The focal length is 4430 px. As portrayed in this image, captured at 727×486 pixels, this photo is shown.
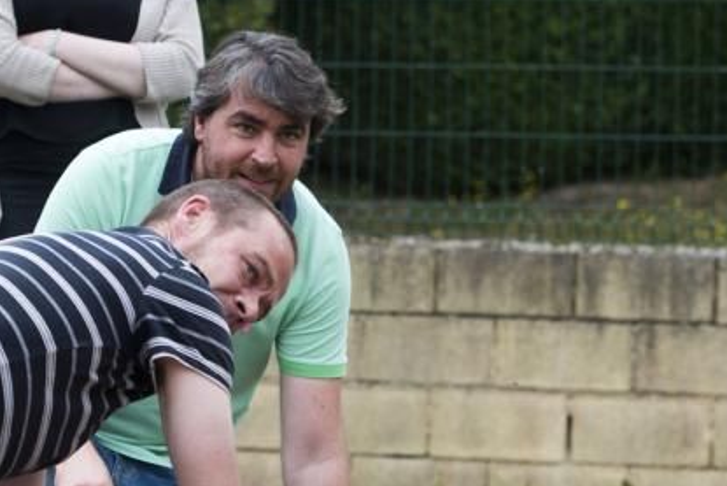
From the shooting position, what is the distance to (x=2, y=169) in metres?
12.1

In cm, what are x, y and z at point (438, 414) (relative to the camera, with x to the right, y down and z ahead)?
(28, 64, 1663)

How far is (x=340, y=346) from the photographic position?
31.2ft

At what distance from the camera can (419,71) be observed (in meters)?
16.4

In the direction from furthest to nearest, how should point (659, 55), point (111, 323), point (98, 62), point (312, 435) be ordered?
point (659, 55), point (98, 62), point (312, 435), point (111, 323)

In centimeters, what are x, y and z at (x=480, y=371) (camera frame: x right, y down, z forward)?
(44, 48, 1655)

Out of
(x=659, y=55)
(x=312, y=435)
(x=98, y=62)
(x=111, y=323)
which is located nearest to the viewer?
(x=111, y=323)

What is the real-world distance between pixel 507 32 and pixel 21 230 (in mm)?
4775

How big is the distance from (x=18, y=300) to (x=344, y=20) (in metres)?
9.15

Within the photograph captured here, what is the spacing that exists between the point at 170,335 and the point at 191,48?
14.8ft

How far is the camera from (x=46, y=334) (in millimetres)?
7650

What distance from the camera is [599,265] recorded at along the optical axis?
53.7ft

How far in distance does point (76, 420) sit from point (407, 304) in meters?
8.82

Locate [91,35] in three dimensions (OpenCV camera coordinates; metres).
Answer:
(-0.74, -0.56, 12.07)

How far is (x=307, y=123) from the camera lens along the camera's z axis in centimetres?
901

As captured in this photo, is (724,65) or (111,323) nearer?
(111,323)

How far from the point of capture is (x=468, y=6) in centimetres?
1654

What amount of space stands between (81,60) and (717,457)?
16.6 feet

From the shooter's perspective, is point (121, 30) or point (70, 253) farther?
point (121, 30)

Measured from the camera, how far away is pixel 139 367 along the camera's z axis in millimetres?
7812

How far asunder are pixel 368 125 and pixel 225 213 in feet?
28.8

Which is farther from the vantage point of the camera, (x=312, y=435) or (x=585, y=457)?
(x=585, y=457)

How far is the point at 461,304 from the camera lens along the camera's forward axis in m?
16.6
